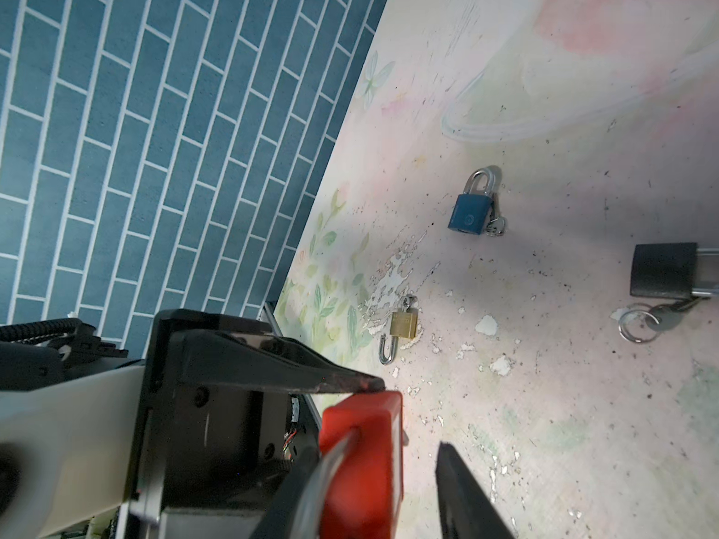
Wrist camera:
What's the distance from my viewpoint to the surface at (96, 104)? -> Around 52.6 centimetres.
From this vantage point, how far off is the red lock @ (366, 439)? -> Around 8.9 centimetres.
Is the surface at (363, 70) located more distant from the camera compared to the surface at (570, 369)? True or false? -> True.
How far is the surface at (545, 387) from where the picture was taken? -> Around 22.6 centimetres.
